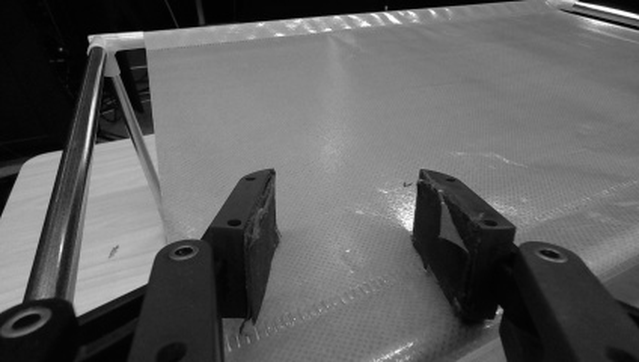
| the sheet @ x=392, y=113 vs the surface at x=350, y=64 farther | the surface at x=350, y=64 |
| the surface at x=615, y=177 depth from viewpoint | 152 millimeters |
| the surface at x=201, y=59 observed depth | 230 millimeters |
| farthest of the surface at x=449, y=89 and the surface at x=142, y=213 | the surface at x=142, y=213 |
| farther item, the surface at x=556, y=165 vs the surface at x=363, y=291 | the surface at x=556, y=165 |
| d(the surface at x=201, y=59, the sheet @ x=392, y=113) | 140 millimeters |
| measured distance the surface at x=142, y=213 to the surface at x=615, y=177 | 398 millimeters |
